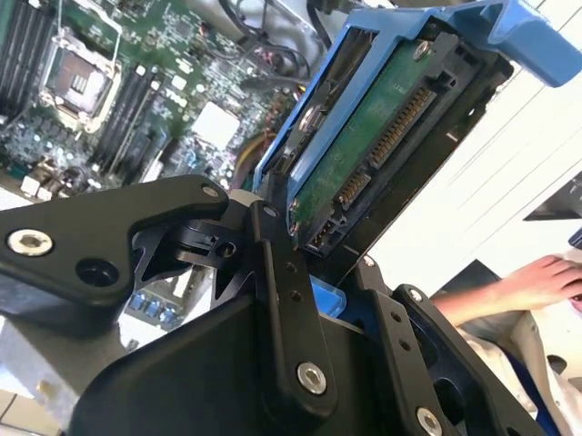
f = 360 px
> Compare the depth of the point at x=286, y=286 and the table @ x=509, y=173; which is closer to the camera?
the point at x=286, y=286
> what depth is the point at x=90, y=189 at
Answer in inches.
19.3 in
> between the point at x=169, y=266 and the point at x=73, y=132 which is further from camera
the point at x=73, y=132
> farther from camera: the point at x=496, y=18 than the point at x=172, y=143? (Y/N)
N
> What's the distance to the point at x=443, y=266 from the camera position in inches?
23.5 in
